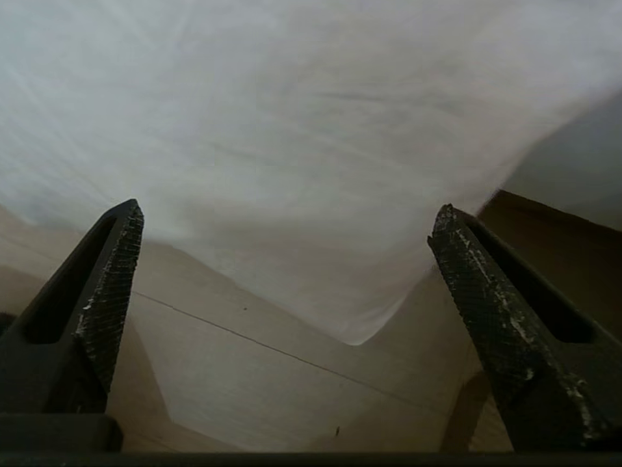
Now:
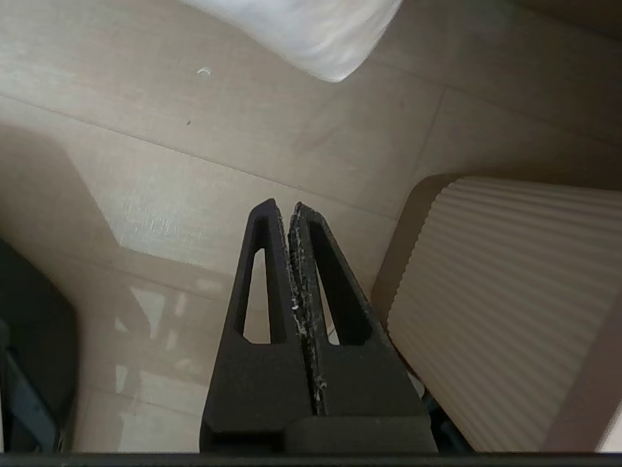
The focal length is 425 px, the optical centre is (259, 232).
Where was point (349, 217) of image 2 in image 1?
[398, 411]
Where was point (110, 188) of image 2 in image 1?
[170, 363]
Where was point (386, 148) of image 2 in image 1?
[433, 343]
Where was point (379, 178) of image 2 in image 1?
[428, 372]
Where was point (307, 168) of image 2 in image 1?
[355, 358]
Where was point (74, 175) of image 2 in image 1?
[140, 349]
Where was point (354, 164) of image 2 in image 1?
[401, 356]
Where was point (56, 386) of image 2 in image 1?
out of view
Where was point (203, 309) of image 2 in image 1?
out of view
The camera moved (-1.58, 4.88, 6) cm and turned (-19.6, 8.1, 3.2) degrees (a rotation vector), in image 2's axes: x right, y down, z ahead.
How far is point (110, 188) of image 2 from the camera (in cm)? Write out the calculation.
Same point in image 1: (170, 363)
Lens distortion: small
Corrected for the turn = (170, 363) rotated by (19.6, -8.1, -3.2) degrees = (114, 222)
Disparity in y = 222 − 188 = 34 px
Pixels from centre = 222 − 232 = -10 px
Depth = (focal length × move down − pixels from centre × move ahead) / disparity = (425 × 4.88 − (-10) × 6) / 34 = (2074 − (-60)) / 34 = 2134 / 34 = 62.8 cm
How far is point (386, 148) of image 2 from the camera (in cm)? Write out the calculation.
Same point in image 1: (433, 343)
Lens distortion: small
Corrected for the turn = (433, 343) rotated by (19.6, -8.1, -3.2) degrees = (364, 186)
Disparity in y = 186 − 148 = 38 px
Pixels from centre = 186 − 232 = -46 px
Depth = (focal length × move down − pixels from centre × move ahead) / disparity = (425 × 4.88 − (-46) × 6) / 38 = (2074 − (-276)) / 38 = 2350 / 38 = 61.8 cm
